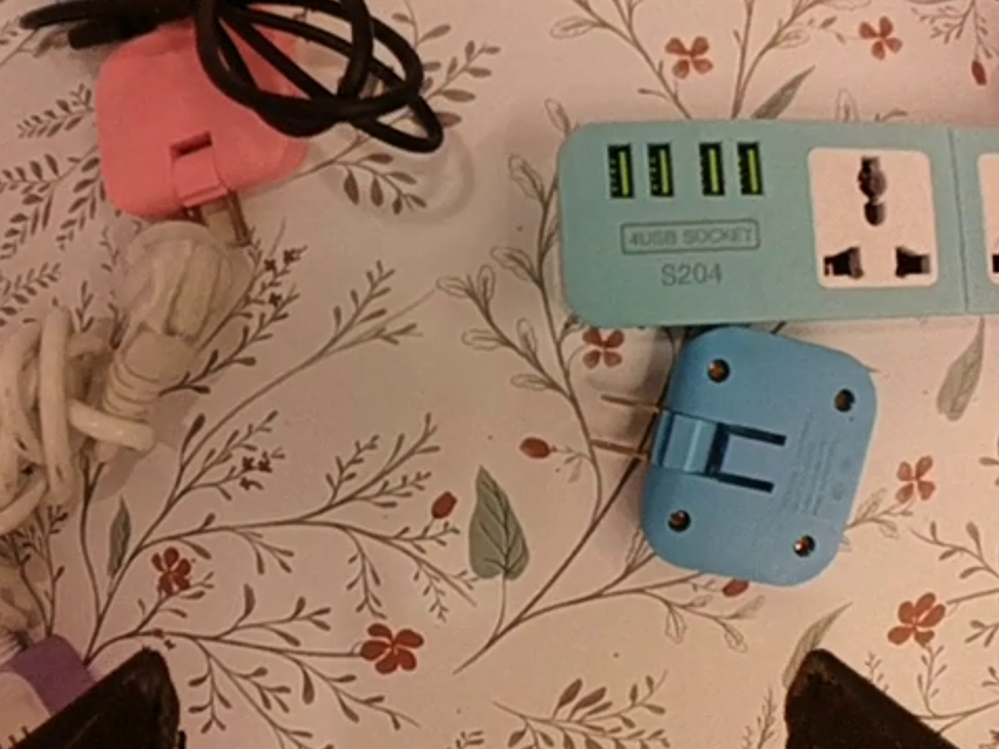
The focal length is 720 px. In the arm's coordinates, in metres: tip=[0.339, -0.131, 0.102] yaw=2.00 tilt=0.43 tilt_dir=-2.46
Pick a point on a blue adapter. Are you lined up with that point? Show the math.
Blue adapter: at (748, 452)
Going straight down, the gripper lands at: (523, 518)
Gap right in the image: about 0.058 m
Gap up in the image: about 0.022 m
Image right, in the arm's axes = (cos(yaw), sin(yaw)) = (cos(2.00), sin(2.00)) = (-0.416, 0.909)
Image up, in the arm's axes = (-sin(yaw), cos(yaw)) = (-0.909, -0.416)
Move = gap right * image right + gap up * image up = 0.058 * (-0.416, 0.909) + 0.022 * (-0.909, -0.416) = (-0.044, 0.044) m
Target = tip + move = (0.339, -0.131) + (-0.044, 0.044) = (0.295, -0.087) m
Length of the move = sqrt((-0.044)^2 + 0.044^2) = 0.062 m
Lined up (within 0.02 m)? 0.062 >= 0.02, so no
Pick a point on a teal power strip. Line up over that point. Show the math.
Teal power strip: at (832, 235)
Going straight down, the gripper lands at: (523, 518)
Gap right in the image: about 0.075 m
Gap up in the image: about 0.076 m
Image right, in the arm's axes = (cos(yaw), sin(yaw)) = (cos(2.00), sin(2.00)) = (-0.416, 0.909)
Image up, in the arm's axes = (-sin(yaw), cos(yaw)) = (-0.909, -0.416)
Move = gap right * image right + gap up * image up = 0.075 * (-0.416, 0.909) + 0.076 * (-0.909, -0.416) = (-0.100, 0.037) m
Target = tip + move = (0.339, -0.131) + (-0.100, 0.037) = (0.239, -0.094) m
Length of the move = sqrt((-0.100)^2 + 0.037^2) = 0.107 m
Lined up before the move (within 0.02 m)? 0.107 >= 0.02, so no
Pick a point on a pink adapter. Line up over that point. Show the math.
Pink adapter: at (193, 128)
Going straight down, the gripper lands at: (523, 518)
Gap right in the image: about -0.094 m
Gap up in the image: about 0.111 m
Image right, in the arm's axes = (cos(yaw), sin(yaw)) = (cos(2.00), sin(2.00)) = (-0.416, 0.909)
Image up, in the arm's axes = (-sin(yaw), cos(yaw)) = (-0.909, -0.416)
Move = gap right * image right + gap up * image up = -0.094 * (-0.416, 0.909) + 0.111 * (-0.909, -0.416) = (-0.062, -0.132) m
Target = tip + move = (0.339, -0.131) + (-0.062, -0.132) = (0.277, -0.263) m
Length of the move = sqrt((-0.062)^2 + (-0.132)^2) = 0.146 m
Lined up before the move (within 0.02 m)? 0.146 >= 0.02, so no
